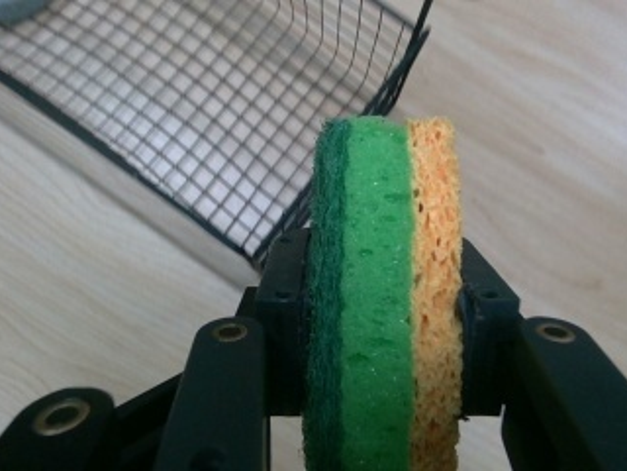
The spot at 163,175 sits 26.6 centimeters from the camera.
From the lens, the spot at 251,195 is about 26.6 centimeters away.
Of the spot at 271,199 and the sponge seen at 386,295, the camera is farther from the spot at 271,199.
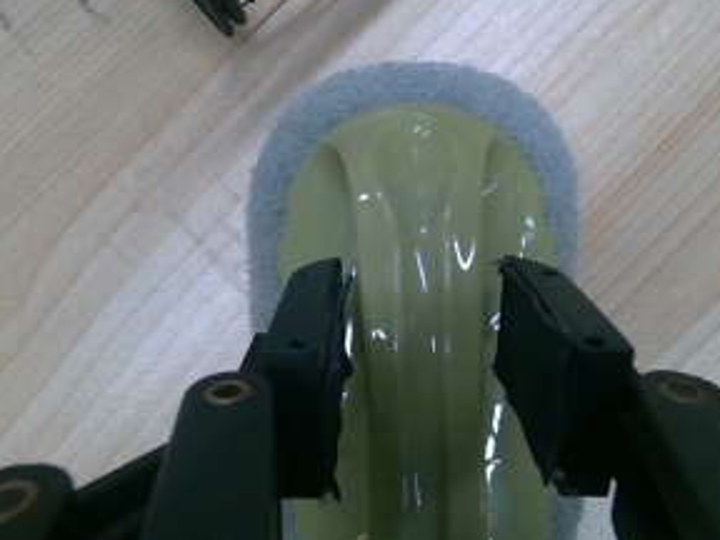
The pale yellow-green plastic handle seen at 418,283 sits 9.7 centimeters from the camera.
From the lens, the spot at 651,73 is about 14.4 centimeters away.
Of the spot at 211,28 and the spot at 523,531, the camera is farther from the spot at 211,28.
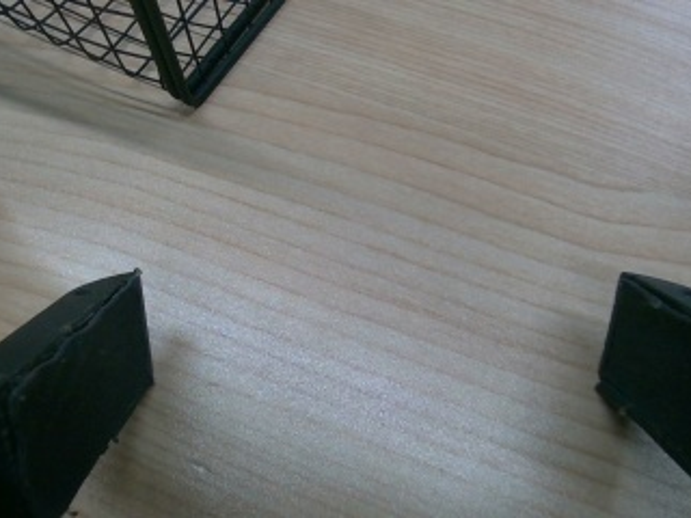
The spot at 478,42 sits 14.2 centimeters from the camera.
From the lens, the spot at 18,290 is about 10.3 centimeters away.
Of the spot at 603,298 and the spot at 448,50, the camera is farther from the spot at 448,50.
